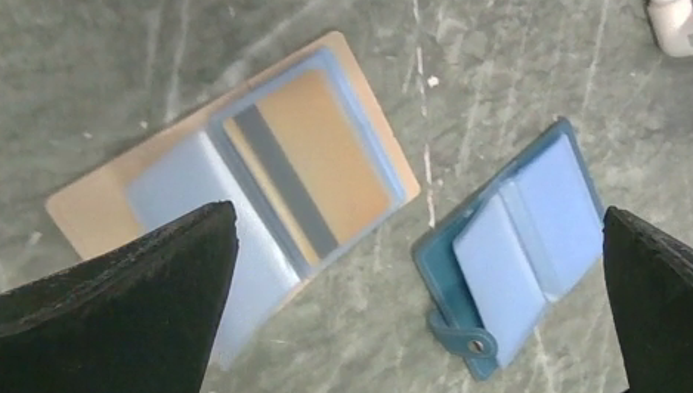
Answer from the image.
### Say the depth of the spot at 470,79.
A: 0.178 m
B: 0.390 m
B: 0.390 m

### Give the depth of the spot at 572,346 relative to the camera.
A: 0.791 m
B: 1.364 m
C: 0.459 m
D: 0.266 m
C: 0.459 m

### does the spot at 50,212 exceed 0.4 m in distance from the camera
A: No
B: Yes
A: No

